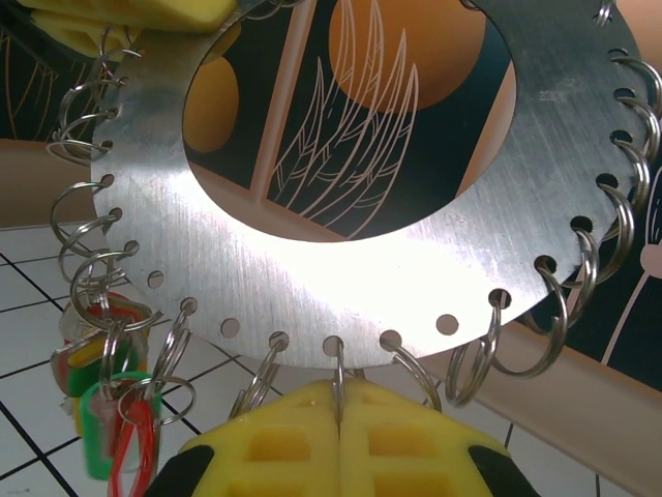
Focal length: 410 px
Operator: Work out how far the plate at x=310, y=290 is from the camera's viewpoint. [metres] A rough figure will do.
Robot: Roughly 0.09m from the viewpoint.
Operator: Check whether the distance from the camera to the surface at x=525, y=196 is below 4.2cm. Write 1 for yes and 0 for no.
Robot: 0
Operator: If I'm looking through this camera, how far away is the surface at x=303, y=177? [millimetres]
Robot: It's about 675mm away.
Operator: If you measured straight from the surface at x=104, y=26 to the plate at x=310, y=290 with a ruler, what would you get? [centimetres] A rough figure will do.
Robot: It's about 11cm.
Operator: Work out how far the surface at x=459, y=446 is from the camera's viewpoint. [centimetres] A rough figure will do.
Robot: That's 6cm.
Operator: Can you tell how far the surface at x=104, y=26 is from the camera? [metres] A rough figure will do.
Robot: 0.12m, roughly.
